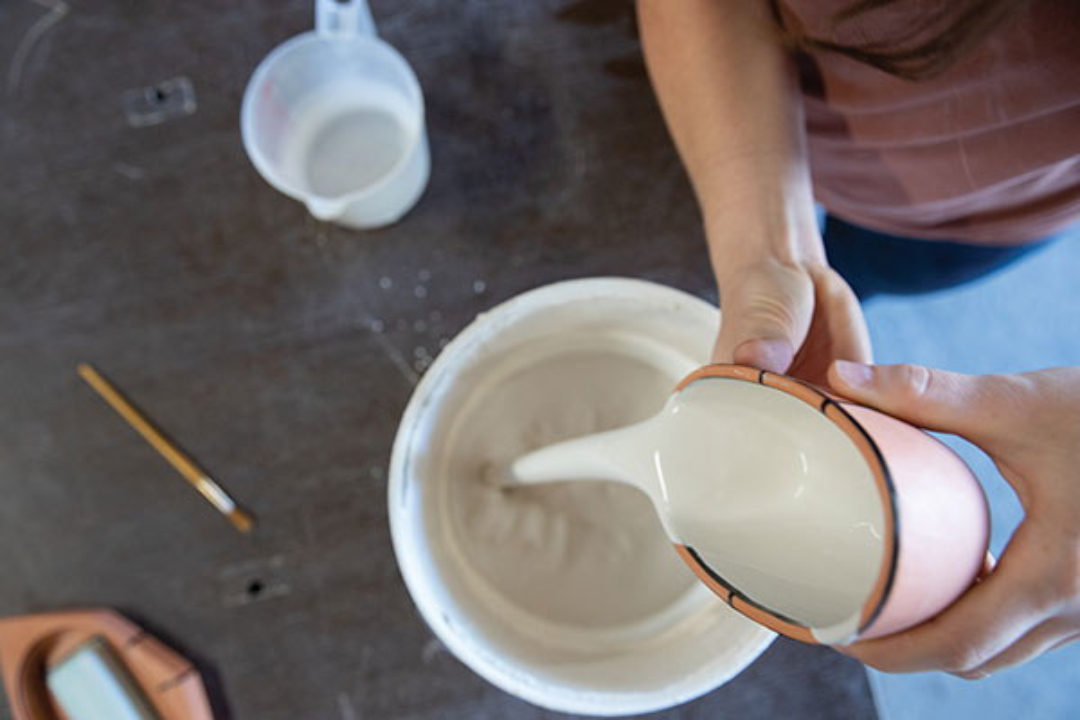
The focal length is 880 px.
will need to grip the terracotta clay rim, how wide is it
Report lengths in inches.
4.5 inches
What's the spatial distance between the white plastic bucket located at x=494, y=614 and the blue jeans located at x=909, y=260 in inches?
17.9 inches
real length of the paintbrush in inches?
6.9 inches
